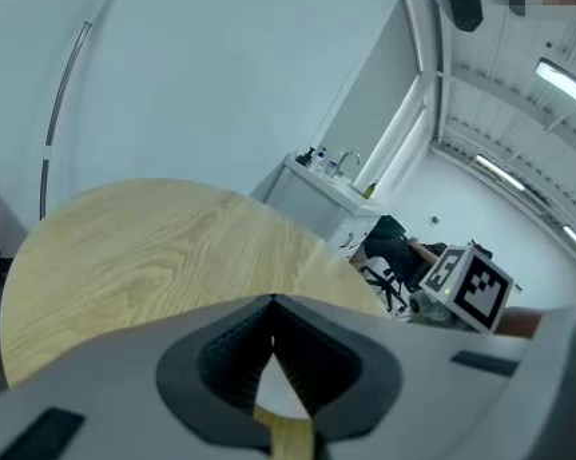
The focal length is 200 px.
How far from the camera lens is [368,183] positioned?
248.5cm

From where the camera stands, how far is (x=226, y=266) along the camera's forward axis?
0.994 feet

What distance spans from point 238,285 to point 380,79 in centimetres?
194.1

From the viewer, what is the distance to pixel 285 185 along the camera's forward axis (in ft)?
3.643

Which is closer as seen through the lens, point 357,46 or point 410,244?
point 357,46

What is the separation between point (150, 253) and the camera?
23.9 cm

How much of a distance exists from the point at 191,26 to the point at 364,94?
4.520 feet

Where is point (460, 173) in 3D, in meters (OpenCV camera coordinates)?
(3.651, -1.055, 3.452)

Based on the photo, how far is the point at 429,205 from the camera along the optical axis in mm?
3882

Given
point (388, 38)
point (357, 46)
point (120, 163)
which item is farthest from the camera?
point (388, 38)

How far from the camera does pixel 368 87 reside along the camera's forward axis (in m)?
1.322

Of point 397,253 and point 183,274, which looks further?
point 397,253

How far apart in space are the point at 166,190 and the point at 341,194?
74.4 centimetres

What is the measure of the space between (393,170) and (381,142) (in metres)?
0.993

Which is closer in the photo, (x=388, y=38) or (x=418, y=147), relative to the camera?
(x=388, y=38)

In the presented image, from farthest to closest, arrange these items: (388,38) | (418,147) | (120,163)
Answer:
(418,147) → (388,38) → (120,163)

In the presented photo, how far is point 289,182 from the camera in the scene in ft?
3.583

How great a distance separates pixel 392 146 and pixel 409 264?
1.465 metres

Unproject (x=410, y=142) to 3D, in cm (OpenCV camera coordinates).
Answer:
(203.8, -136.3, 283.9)

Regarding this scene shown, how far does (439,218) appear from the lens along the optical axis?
12.556 feet

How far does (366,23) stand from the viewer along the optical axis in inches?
33.94

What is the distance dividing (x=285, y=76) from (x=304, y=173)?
0.501m

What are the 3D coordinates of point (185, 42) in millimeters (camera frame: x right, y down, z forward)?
(-339, -615, 445)
